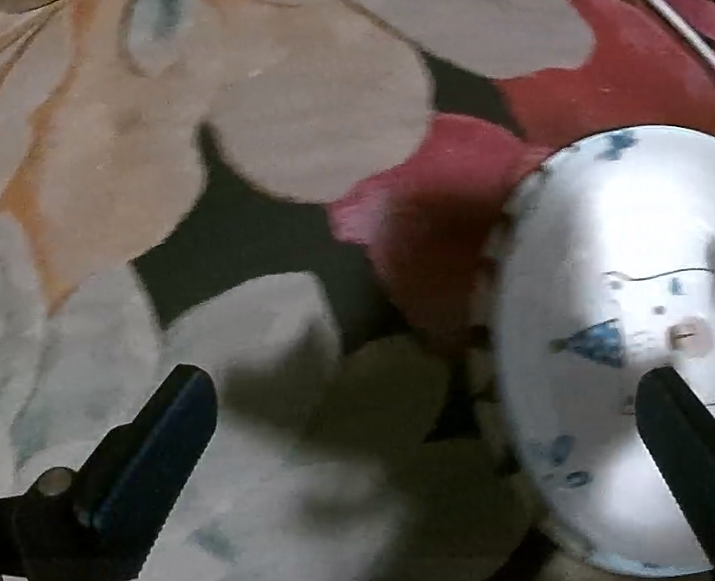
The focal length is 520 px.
Can you tell me which is farther away, the spot at (640, 546) or the spot at (688, 483)? Reply in plain English.
The spot at (640, 546), it's more distant.
Can you tell me which is farther away, the spot at (68, 486) or the spot at (63, 272)? Reply in plain English.
The spot at (63, 272), it's more distant.
Tell me the distance from the viewpoint to the spot at (407, 259). Reply in plain English.
That's 0.213 m.
Is the spot at (109, 154) more distant from the camera than 0.4 m? Write 1 for yes and 0 for no.
0
Less than 0.45 m from the camera: is that where the spot at (78, 216) is? Write 1 for yes and 0 for no.
1
What distance separates the spot at (640, 546) from the spot at (688, 483)? Reply in plain English.
Roughly 0.087 m.
How far is the spot at (78, 216) from the spot at (63, 272)? Reply in plain English.
It's about 0.026 m.
